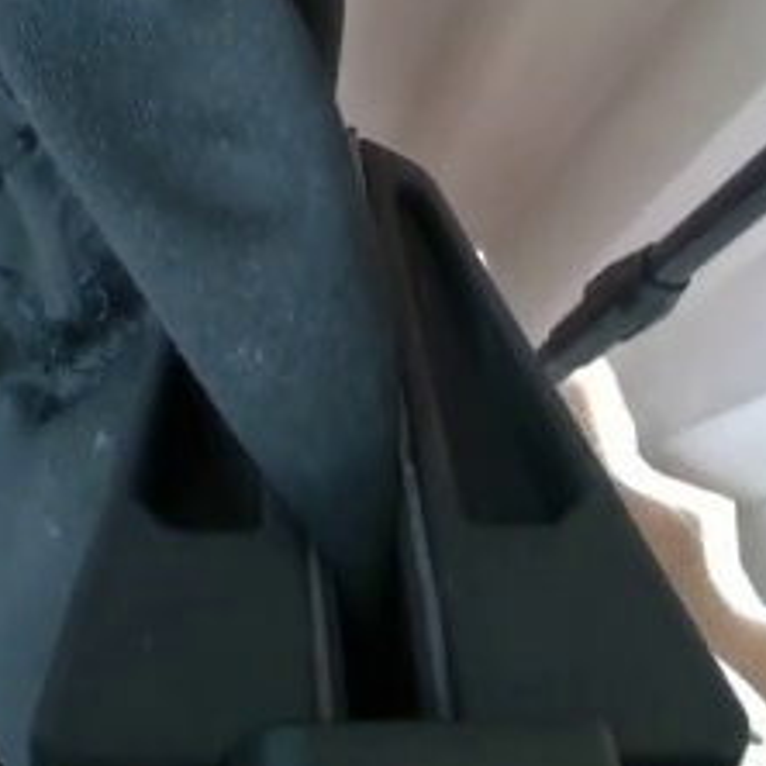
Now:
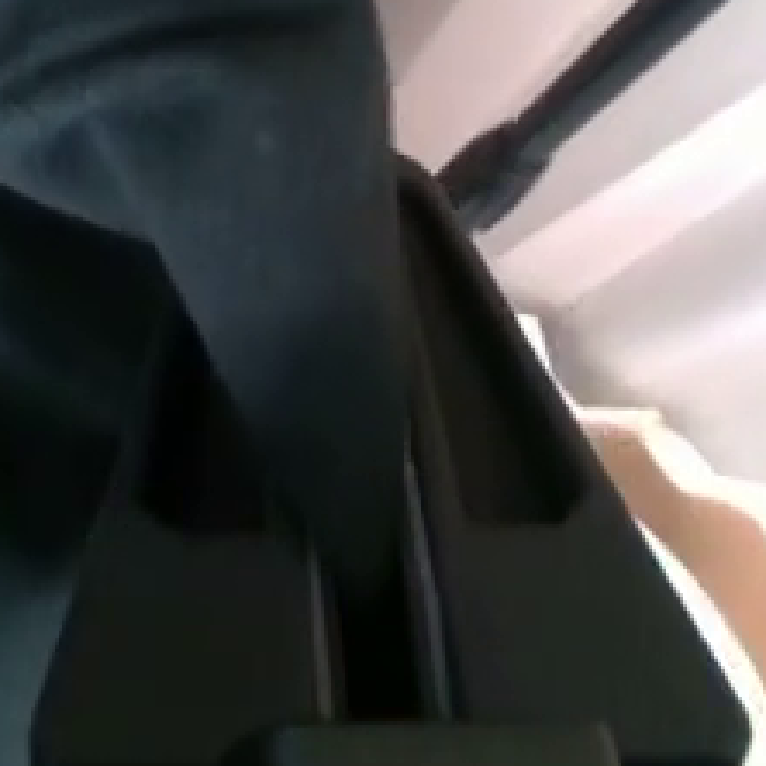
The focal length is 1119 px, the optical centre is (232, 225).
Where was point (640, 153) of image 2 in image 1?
out of view
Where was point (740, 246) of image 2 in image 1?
out of view
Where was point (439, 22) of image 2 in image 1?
[676, 179]
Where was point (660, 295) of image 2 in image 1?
out of view
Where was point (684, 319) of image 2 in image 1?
out of view
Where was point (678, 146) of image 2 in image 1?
out of view
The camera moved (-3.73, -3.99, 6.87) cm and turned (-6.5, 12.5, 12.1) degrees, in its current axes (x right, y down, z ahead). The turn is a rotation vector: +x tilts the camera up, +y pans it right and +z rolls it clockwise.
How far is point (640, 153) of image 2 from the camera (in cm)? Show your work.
Match in image 1: out of view, so can't triangulate
Depth ~ 100.1 cm
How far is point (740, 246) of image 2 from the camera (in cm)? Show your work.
Match in image 1: out of view, so can't triangulate
Depth ~ 102.1 cm
